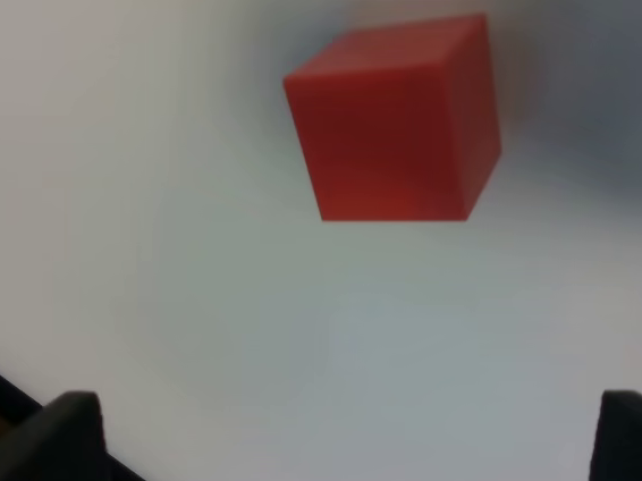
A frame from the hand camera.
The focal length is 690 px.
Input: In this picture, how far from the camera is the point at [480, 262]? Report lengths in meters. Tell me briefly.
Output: The point at [480, 262] sits 0.189 m from the camera.
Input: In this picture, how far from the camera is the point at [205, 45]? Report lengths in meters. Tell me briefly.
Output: The point at [205, 45] sits 0.191 m from the camera.
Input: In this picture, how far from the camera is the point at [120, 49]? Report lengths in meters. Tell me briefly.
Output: The point at [120, 49] sits 0.204 m from the camera.
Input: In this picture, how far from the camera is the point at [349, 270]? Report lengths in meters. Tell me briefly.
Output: The point at [349, 270] sits 0.211 m from the camera.
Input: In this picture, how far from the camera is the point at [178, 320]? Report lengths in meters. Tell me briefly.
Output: The point at [178, 320] sits 0.261 m from the camera.
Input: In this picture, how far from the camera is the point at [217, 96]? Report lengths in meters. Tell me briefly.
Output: The point at [217, 96] sits 0.198 m from the camera.
